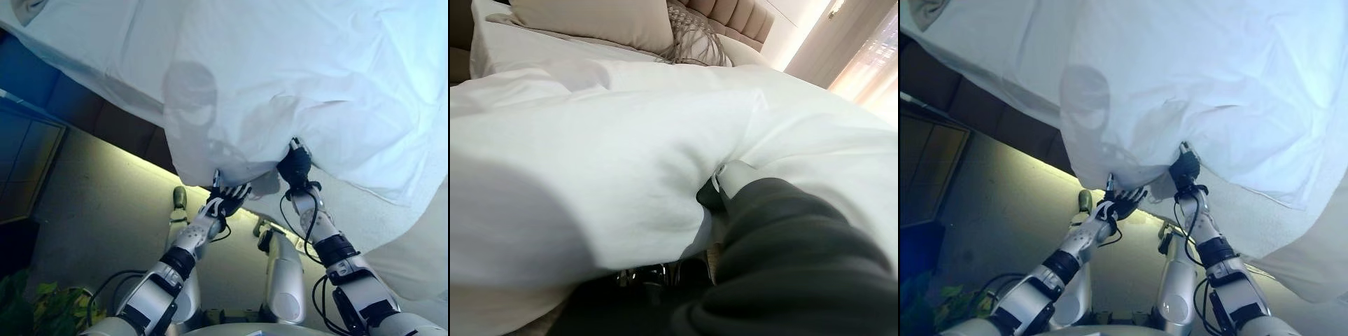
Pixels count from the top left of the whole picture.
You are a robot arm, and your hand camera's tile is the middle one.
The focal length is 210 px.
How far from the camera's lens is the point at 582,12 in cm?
64.5

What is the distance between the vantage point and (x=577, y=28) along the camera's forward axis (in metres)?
0.644

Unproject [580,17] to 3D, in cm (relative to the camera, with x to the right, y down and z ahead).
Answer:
(-26.4, -45.0, 64.4)

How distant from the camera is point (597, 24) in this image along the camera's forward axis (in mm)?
685

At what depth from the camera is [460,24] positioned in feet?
2.197

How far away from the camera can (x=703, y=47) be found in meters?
0.949

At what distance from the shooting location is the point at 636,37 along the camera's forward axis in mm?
787

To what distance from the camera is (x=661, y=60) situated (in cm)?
84.5

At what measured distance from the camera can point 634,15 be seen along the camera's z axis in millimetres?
770

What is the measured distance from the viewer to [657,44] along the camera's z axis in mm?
856
